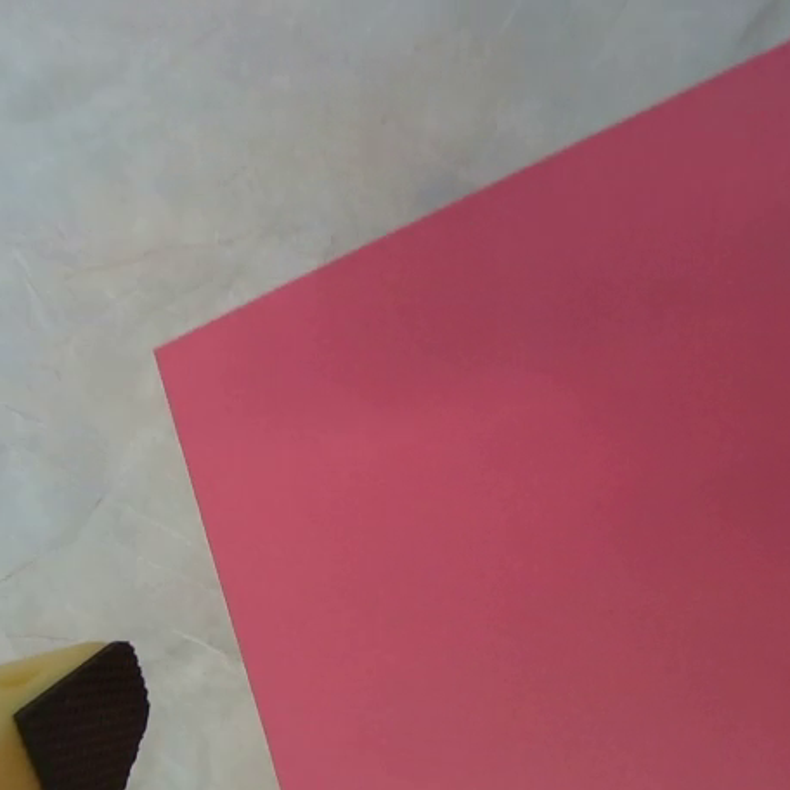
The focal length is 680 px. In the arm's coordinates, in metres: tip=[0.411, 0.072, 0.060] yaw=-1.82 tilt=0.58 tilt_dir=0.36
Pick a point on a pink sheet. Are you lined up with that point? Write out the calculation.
Pink sheet: pixel (643, 522)
Going straight down, the gripper lands at: (552, 594)
Offset right in the image ≈ 0.018 m
Offset up in the image ≈ 0.015 m
Image right, in the arm's axes = (cos(yaw), sin(yaw)) = (cos(-1.82), sin(-1.82)) = (-0.247, -0.969)
Image up, in the arm's axes = (-sin(yaw), cos(yaw)) = (0.969, -0.247)
Move = offset right · image right + offset up · image up = 0.018 · (-0.247, -0.969) + 0.015 · (0.969, -0.247) = (0.010, -0.021) m
New position = tip + move = (0.411, 0.072) + (0.010, -0.021) = (0.421, 0.051) m
Distance to move = √(0.010² + (-0.021)²) = 0.023 m
Lined up (within 0.02 m)? 0.023 ≥ 0.02, so no
